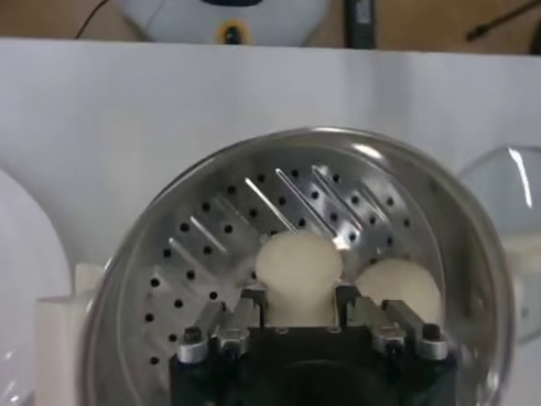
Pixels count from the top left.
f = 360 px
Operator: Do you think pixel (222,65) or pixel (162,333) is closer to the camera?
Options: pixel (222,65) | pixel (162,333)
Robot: pixel (162,333)
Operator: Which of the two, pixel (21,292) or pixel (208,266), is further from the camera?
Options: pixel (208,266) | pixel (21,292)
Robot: pixel (21,292)
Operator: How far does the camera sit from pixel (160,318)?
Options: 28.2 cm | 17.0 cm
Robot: 28.2 cm
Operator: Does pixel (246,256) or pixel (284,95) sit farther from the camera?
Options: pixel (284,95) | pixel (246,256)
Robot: pixel (284,95)
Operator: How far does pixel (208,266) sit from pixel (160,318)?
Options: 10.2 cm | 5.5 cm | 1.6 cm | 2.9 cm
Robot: 5.5 cm
